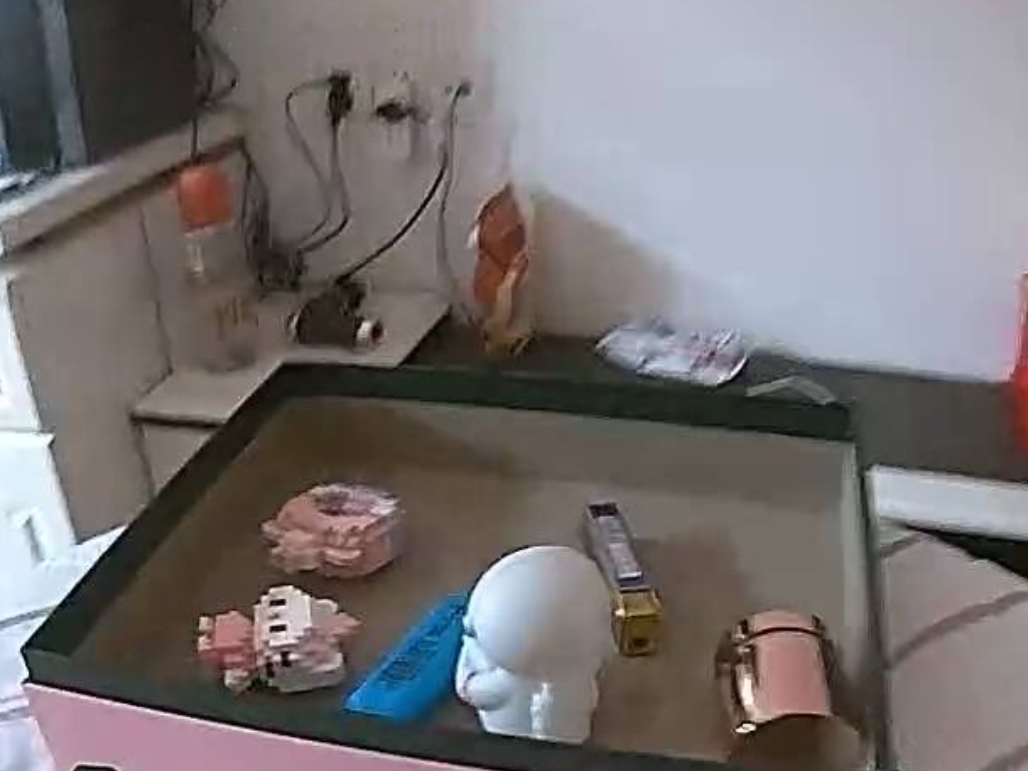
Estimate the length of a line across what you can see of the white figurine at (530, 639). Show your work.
Physical size ≈ 4.8 cm
Edges: (464, 630), (613, 652)
Apparent size = √((613 - 464)² + (652 - 630)²) = 151 px
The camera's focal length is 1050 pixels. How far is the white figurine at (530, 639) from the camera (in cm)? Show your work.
Distance = focal length · physical size / apparent size = 1050 · 4.8 / 151 = 33.4 cm
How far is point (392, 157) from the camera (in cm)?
136.6
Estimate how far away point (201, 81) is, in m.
1.38
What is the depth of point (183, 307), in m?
1.28
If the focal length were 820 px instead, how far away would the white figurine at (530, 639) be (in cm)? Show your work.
Distance = focal length · physical size / apparent size = 820 · 4.8 / 151 = 26.1 cm
